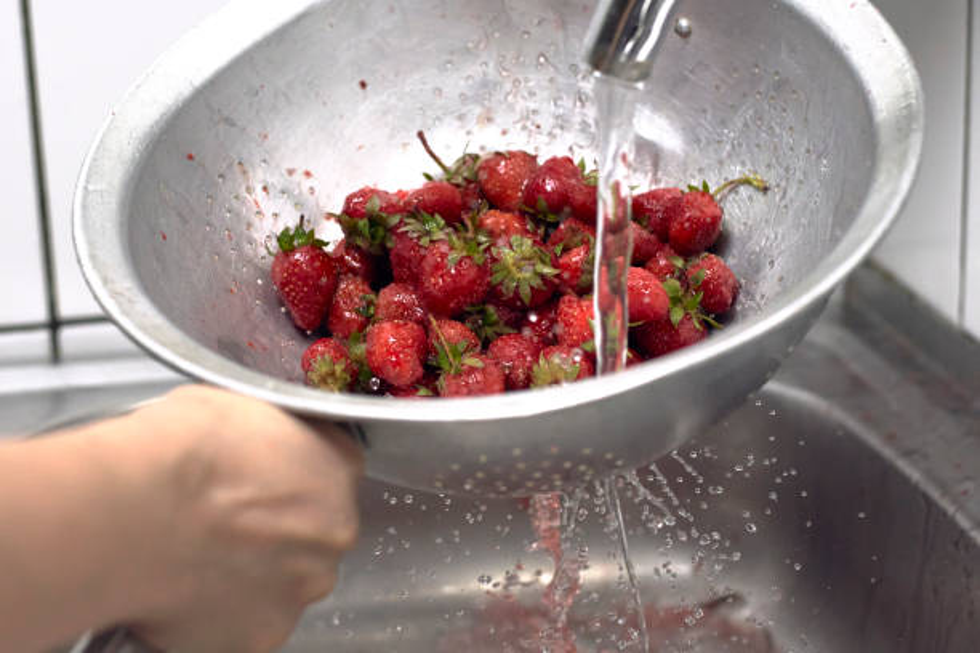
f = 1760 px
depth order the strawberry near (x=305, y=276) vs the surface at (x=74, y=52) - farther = The surface at (x=74, y=52)
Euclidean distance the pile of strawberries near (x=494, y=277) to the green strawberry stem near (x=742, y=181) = 9.7 centimeters
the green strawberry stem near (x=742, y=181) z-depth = 63.6 centimeters
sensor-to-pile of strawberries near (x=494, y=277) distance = 62.4 centimeters
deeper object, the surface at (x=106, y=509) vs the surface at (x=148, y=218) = The surface at (x=148, y=218)
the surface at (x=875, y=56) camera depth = 56.8 centimeters
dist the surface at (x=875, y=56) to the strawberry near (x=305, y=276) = 20.8 centimeters
